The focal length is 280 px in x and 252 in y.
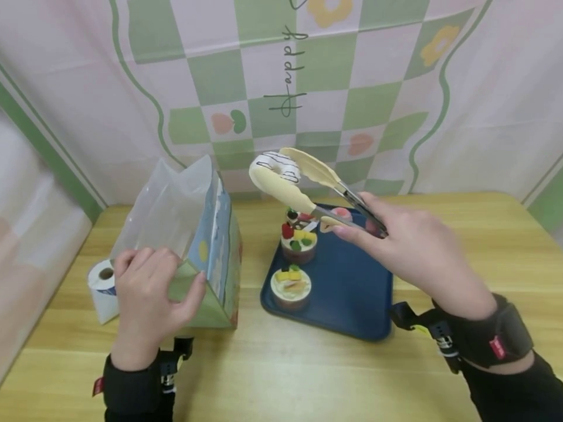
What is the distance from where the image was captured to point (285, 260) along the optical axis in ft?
1.916

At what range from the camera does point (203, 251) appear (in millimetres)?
328

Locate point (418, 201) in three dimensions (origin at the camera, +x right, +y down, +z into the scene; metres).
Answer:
(0.308, -0.023, 0.698)

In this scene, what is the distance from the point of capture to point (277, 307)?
0.514m

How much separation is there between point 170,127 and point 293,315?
1.480 feet

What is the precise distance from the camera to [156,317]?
0.269 meters

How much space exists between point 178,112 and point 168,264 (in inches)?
13.71

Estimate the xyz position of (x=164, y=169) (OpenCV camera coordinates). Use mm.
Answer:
(-190, -75, 433)

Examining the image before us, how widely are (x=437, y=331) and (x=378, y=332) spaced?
0.633 ft

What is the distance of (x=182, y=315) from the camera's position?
28.5cm

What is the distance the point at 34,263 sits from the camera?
44.8cm

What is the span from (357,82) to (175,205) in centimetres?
38.7

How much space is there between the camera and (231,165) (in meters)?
0.610

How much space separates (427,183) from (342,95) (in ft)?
1.096

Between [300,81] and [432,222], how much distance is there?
0.314m

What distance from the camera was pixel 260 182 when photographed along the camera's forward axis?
35.4 centimetres

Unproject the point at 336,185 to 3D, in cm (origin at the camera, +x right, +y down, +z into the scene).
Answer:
(7.0, -3.8, 38.3)

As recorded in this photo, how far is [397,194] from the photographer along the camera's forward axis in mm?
712
